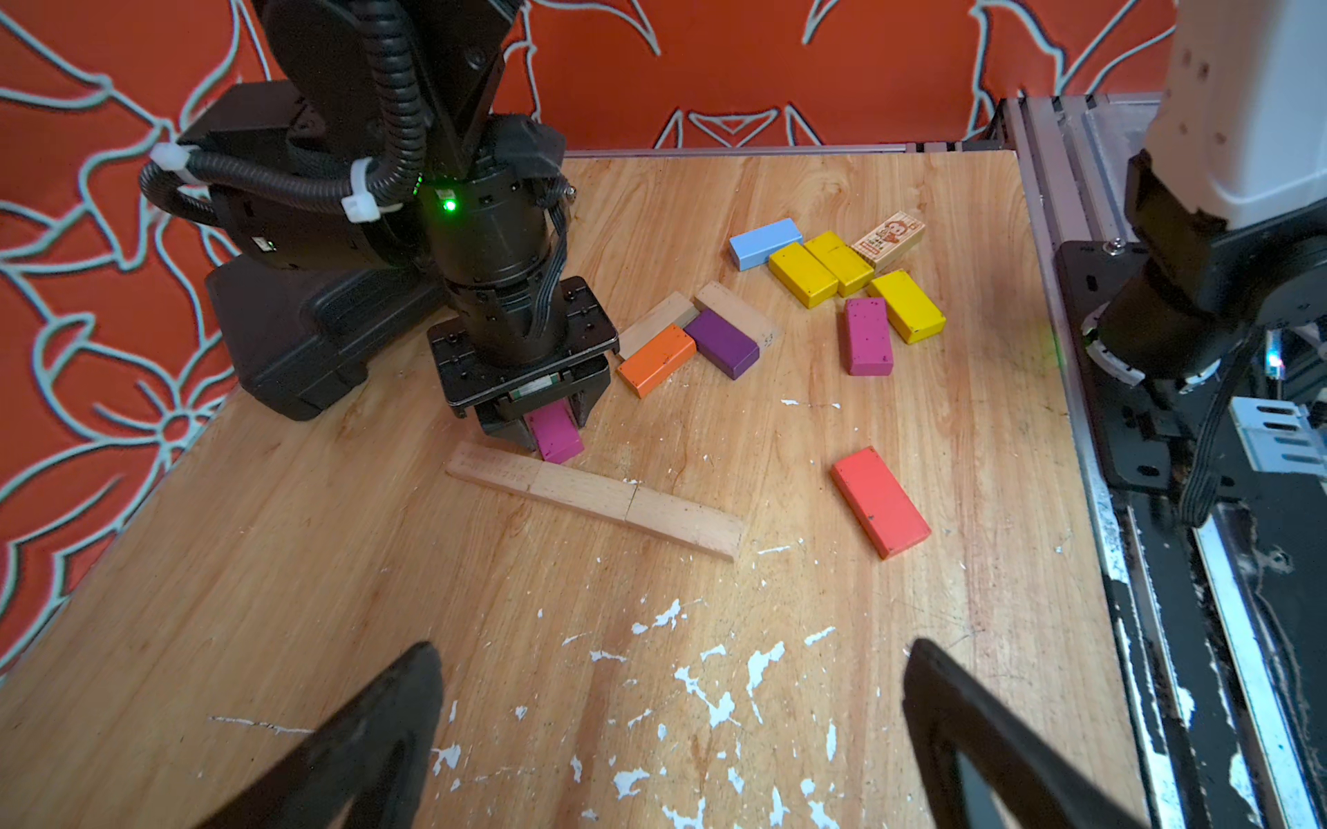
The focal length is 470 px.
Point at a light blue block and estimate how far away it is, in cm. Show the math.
Position in the image: (767, 240)
Endpoints: (733, 255), (800, 232)
Size in the image = √((800 - 733)² + (255 - 232)²) = 71 px
True size ≈ 6.4 cm
Depth = focal length × true size / size in the image = 470 × 6.4 / 71 = 42.4 cm
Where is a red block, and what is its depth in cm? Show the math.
Position in the image: (896, 528)
Endpoints: (856, 516), (902, 487)
Size in the image = √((902 - 856)² + (516 - 487)²) = 54 px
True size ≈ 3.4 cm
Depth = focal length × true size / size in the image = 470 × 3.4 / 54 = 29.6 cm
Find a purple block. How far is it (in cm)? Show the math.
Position in the image: (730, 349)
Endpoints: (694, 319), (750, 366)
Size in the image = √((750 - 694)² + (366 - 319)²) = 73 px
True size ≈ 6.2 cm
Depth = focal length × true size / size in the image = 470 × 6.2 / 73 = 39.9 cm
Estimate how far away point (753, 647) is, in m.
0.272
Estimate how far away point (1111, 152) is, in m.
0.434
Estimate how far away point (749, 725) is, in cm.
25.3
